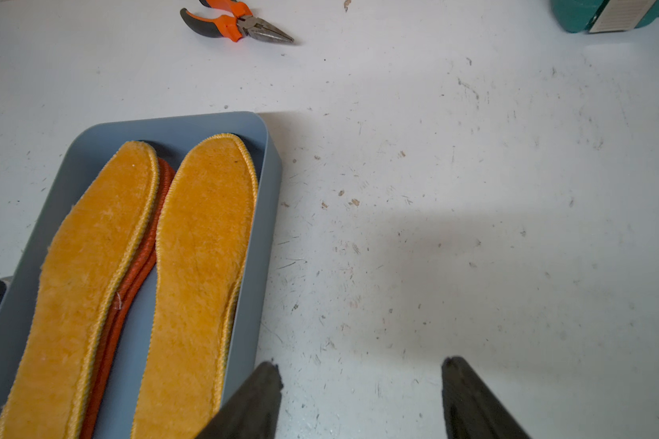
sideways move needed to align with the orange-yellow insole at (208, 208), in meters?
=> Left 0.112 m
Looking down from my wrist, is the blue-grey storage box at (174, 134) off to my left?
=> Yes
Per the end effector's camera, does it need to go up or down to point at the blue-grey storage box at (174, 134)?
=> Up
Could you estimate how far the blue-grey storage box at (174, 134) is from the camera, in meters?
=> 0.236 m
